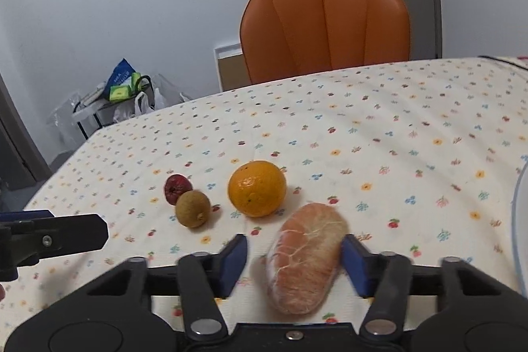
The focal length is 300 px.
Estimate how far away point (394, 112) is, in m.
0.28
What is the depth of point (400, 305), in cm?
6.5
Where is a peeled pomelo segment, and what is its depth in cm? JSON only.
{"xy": [302, 260], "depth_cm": 12.4}
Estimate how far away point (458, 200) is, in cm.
17.5
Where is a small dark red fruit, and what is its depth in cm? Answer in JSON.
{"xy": [176, 184], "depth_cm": 22.6}
